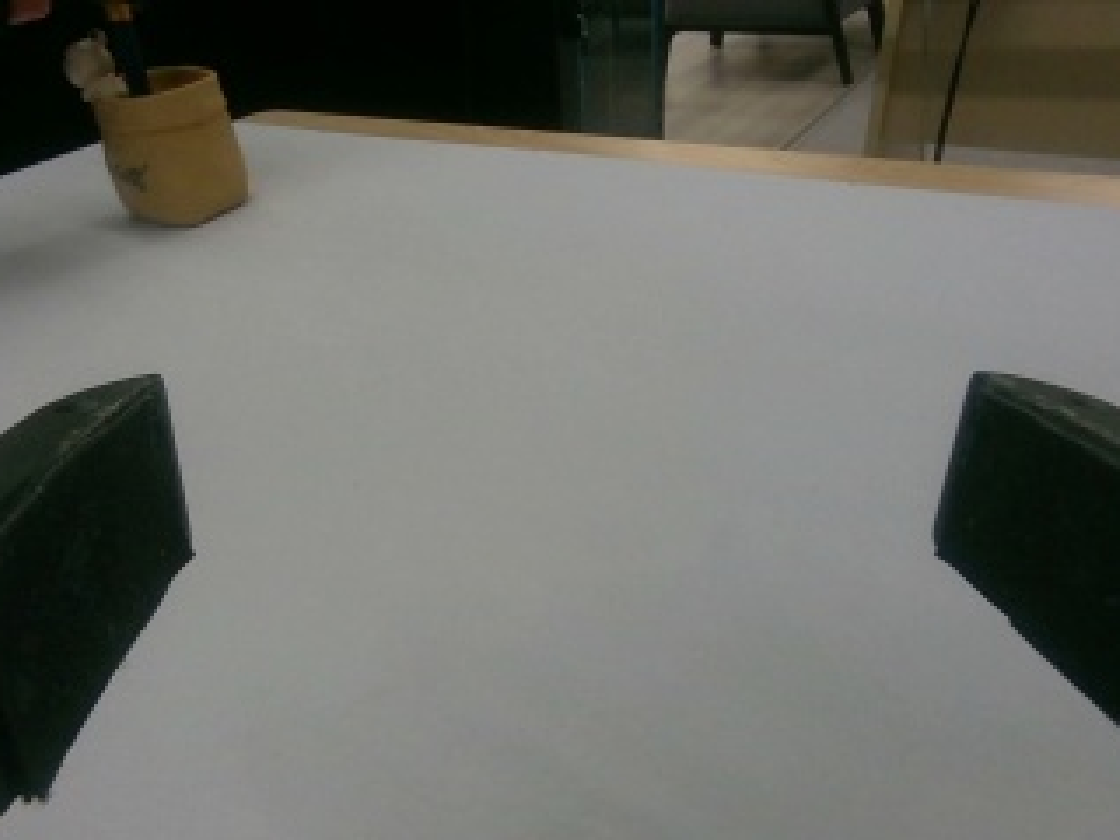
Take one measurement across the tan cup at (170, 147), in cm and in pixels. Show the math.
Physical size ≈ 7.6 cm
Opposite edges: (109, 167), (232, 128)
Apparent size = √((232 − 109)² + (167 − 128)²) = 129 px
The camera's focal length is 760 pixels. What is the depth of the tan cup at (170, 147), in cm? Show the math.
Distance = focal length × physical size / apparent size = 760 × 7.6 / 129 = 44.8 cm
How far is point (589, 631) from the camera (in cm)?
19.2
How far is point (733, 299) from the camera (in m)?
0.318
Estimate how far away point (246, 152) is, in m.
0.588
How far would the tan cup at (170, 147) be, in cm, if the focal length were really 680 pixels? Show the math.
Distance = focal length × physical size / apparent size = 680 × 7.6 / 129 = 40.1 cm
